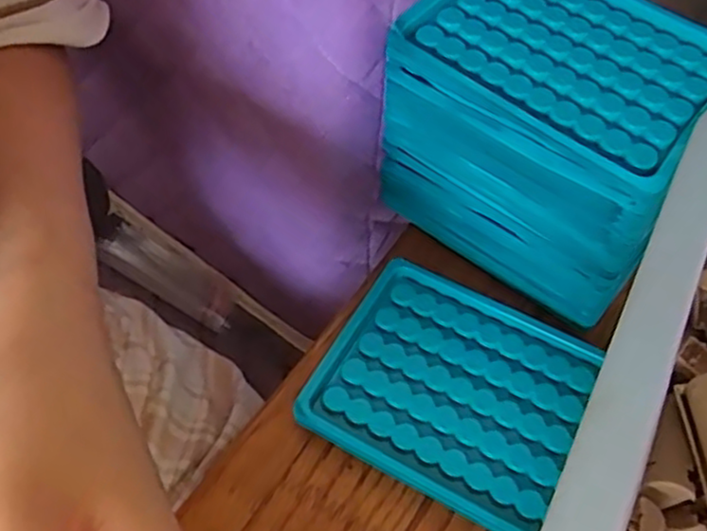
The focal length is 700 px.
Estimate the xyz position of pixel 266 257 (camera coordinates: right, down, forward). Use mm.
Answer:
(-51, -5, 421)

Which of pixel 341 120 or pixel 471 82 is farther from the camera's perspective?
pixel 341 120

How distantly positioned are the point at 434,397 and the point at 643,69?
16.6 centimetres

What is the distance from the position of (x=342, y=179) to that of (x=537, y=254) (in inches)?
4.13

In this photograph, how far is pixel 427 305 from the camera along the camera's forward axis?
0.338 metres

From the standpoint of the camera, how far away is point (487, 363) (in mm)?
319

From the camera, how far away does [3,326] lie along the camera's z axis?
0.635 feet

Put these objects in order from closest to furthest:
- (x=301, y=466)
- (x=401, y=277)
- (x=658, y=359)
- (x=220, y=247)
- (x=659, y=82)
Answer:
(x=658, y=359) → (x=659, y=82) → (x=301, y=466) → (x=401, y=277) → (x=220, y=247)

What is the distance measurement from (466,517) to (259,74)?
0.218m

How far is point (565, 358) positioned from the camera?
318 mm

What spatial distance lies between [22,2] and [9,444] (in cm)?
18.7

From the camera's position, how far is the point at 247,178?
1.264 feet

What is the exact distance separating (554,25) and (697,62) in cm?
6.2

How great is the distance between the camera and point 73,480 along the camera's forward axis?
0.177 meters

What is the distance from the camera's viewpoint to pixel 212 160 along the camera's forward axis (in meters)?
0.393

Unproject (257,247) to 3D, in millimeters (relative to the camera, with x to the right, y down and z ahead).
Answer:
(-57, -11, 420)

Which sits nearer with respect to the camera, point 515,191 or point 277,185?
point 515,191

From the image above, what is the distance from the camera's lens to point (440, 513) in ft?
0.968

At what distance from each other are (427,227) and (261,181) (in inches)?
3.69

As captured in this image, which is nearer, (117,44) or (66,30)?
(66,30)

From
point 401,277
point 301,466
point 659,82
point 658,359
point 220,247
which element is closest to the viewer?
point 658,359

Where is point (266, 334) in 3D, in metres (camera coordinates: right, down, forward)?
(-0.057, 0.045, 0.471)

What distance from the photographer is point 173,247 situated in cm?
48.1
